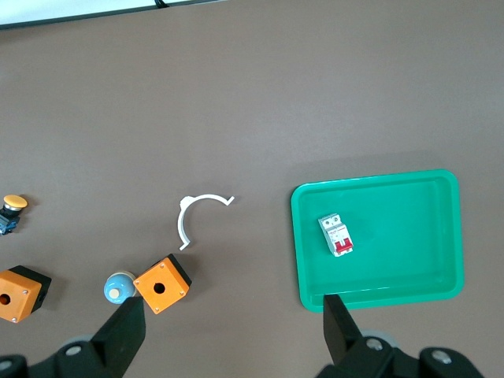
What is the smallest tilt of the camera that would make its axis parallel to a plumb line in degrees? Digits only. 4
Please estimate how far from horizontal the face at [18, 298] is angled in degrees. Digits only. 3
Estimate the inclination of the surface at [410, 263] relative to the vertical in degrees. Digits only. 90
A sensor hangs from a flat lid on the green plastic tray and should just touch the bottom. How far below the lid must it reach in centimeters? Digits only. 2
